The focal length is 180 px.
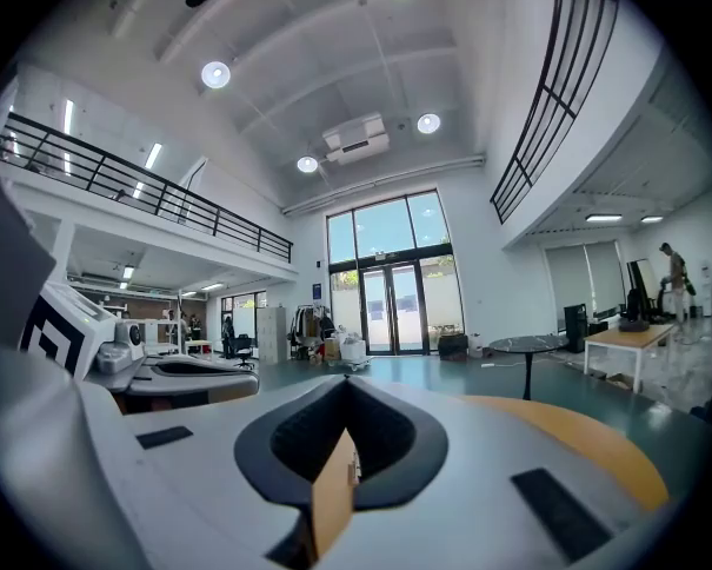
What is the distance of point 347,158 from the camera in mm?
4029

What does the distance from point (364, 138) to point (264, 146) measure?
8.971ft

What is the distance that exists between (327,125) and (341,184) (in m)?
1.721

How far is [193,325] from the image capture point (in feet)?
19.684

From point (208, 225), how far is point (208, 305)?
19.009 feet

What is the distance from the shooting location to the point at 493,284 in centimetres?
353.2

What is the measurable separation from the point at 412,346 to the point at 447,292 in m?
1.606

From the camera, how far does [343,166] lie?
4.826m

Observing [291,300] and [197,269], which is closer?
[197,269]

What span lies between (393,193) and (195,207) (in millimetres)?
4921

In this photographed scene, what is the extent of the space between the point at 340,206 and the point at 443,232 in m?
3.051

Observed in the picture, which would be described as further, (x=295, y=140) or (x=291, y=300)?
(x=291, y=300)

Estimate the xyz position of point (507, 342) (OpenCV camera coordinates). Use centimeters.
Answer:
(154.2, 56.4, 144.5)

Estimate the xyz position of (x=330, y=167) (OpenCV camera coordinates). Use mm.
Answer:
(-749, -3527, 4764)

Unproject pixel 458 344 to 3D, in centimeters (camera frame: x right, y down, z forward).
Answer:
(223.4, 127.7, 346.2)

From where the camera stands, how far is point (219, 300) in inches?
261.05

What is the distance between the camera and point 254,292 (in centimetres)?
617.2

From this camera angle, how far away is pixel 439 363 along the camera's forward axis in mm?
3285

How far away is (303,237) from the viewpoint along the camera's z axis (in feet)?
18.112

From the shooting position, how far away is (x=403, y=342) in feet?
14.159
